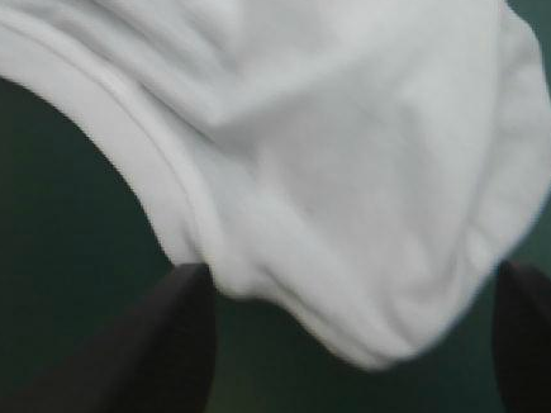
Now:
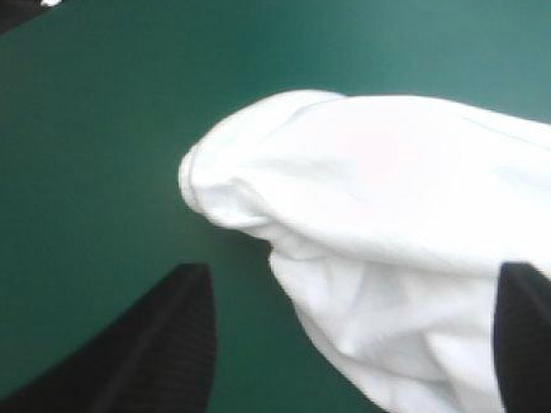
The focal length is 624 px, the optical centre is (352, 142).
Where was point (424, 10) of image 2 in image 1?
out of view
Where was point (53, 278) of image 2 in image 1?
out of view
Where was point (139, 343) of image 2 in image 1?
on the gripper
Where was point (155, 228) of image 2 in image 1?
out of view
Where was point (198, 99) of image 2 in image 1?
out of view
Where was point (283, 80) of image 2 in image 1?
out of view
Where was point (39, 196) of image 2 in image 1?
out of view
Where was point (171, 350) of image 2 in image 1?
on the gripper
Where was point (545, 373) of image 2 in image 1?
on the gripper
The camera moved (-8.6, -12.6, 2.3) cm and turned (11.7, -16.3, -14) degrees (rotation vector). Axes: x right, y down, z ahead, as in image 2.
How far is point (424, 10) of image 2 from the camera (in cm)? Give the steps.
Match in image 1: out of view, so can't triangulate
Depth: about 32.8 cm
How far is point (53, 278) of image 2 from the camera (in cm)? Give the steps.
Match in image 1: out of view, so can't triangulate
Depth: about 34.9 cm
